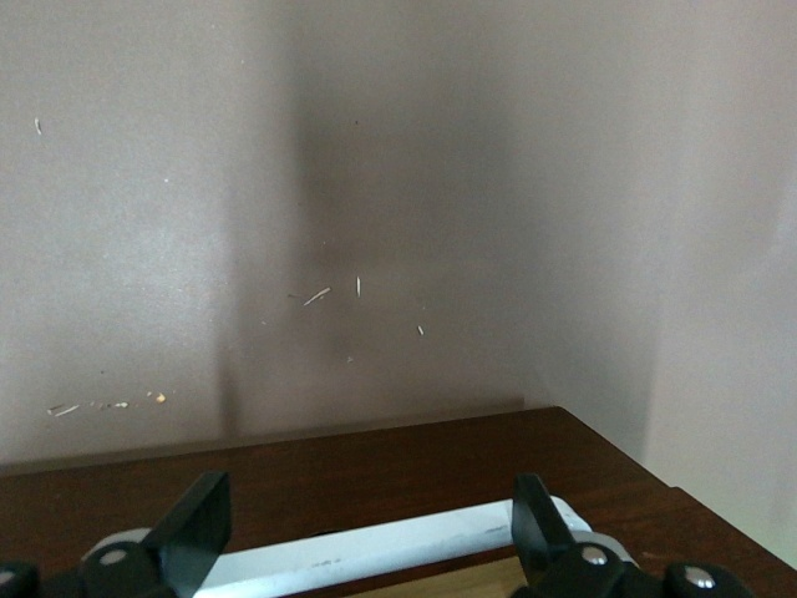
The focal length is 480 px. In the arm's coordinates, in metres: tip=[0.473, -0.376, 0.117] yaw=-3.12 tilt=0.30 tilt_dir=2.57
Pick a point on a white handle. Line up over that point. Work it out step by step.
White handle: pixel (375, 553)
Where the gripper would land: (330, 359)
Offset right in the image ≈ -0.001 m
Offset up in the image ≈ -0.016 m
Image right, in the arm's axes = (cos(yaw), sin(yaw)) = (cos(-3.12), sin(-3.12)) = (-1.000, -0.022)
Image up, in the arm's axes = (-sin(yaw), cos(yaw)) = (0.022, -1.000)
Move = offset right × image right + offset up × image up = -0.001 × (-1.000, -0.022) + (-0.016) × (0.022, -1.000) = (0.001, 0.016) m
Target = tip + move = (0.473, -0.376) + (0.001, 0.016) = (0.474, -0.360) m
Distance to move = √(0.001² + 0.016²) = 0.016 m
Lined up to begin with (within 0.02 m)? 0.016 < 0.02, so yes
